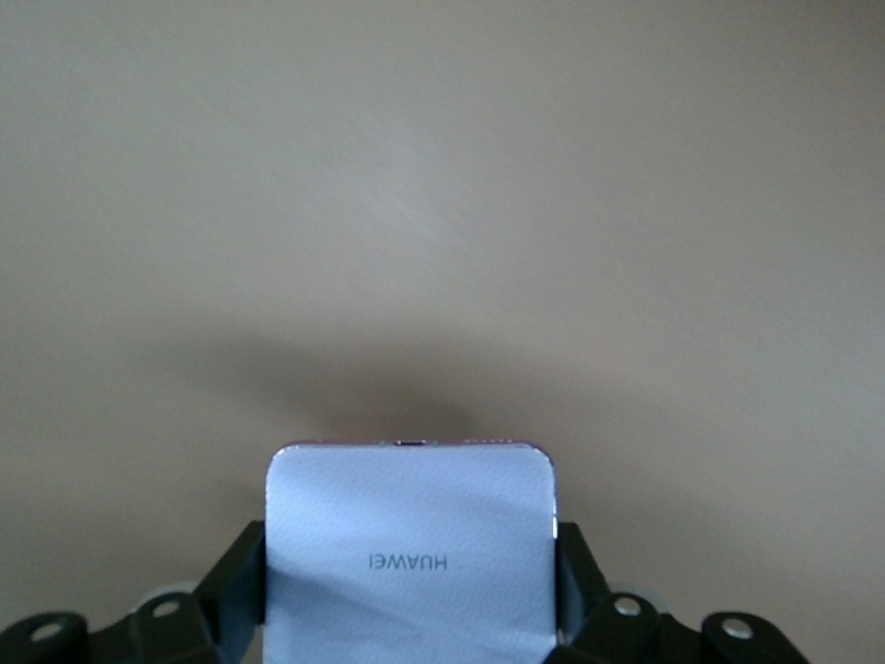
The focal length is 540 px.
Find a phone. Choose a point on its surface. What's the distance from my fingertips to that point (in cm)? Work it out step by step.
Where the fingertips would meet: at (413, 540), depth: about 16.4 cm
Phone: at (412, 547), depth: about 13.4 cm
Forward = object depth - fingertip depth = 13.4 - 16.4 = -3.0 cm
Right of the fingertips: about 0.2 cm
Down from the fingertips: about -1.0 cm
Straight-line distance = sqrt(forward^2 + right^2 + down^2) = sqrt((-3.0)^2 + 0.2^2 + (-1.0)^2) = 3.2 cm
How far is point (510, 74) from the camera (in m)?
0.219
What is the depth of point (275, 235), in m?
0.221
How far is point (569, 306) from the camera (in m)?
0.231
